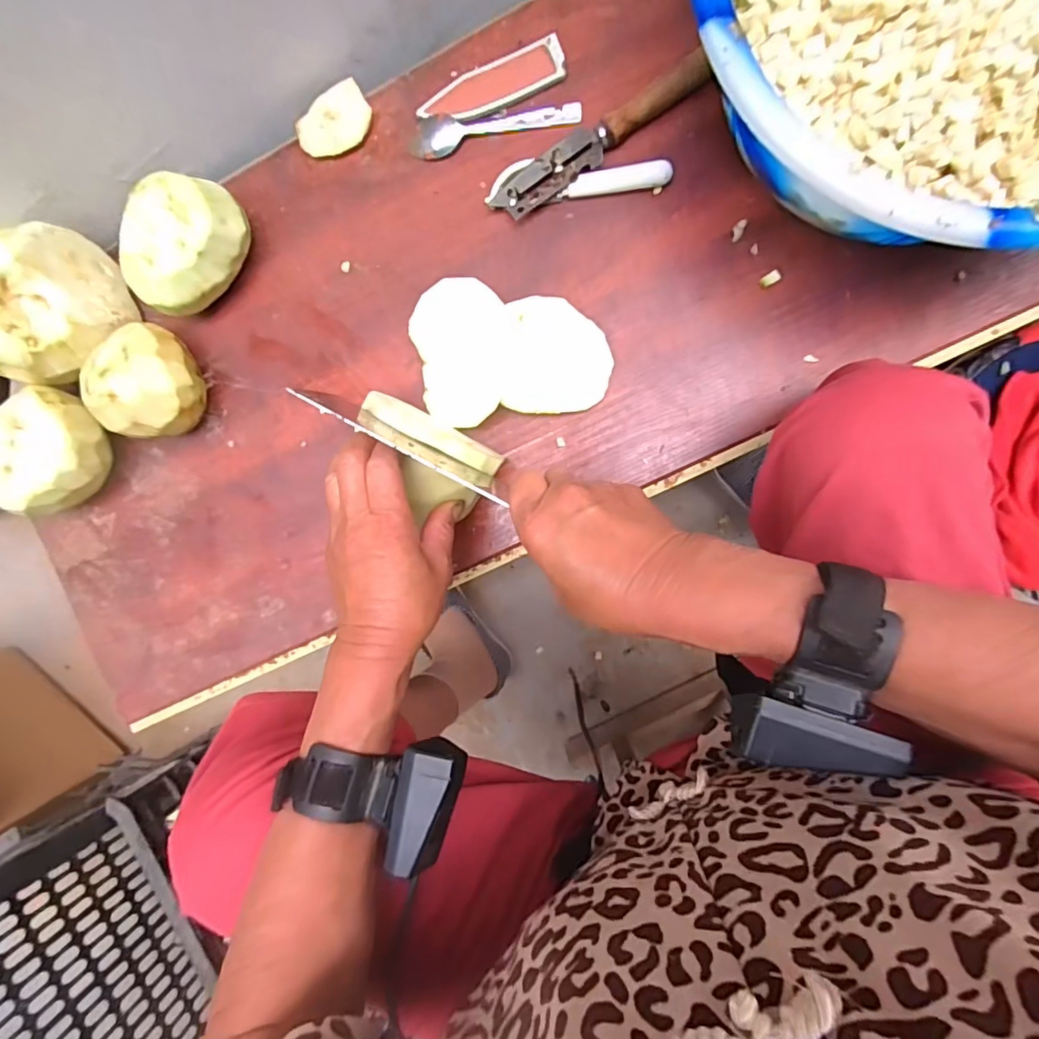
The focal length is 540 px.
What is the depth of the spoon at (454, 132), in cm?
44.2
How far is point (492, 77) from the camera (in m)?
0.427
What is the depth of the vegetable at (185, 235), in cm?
43.4
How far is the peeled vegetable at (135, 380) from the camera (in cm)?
44.4
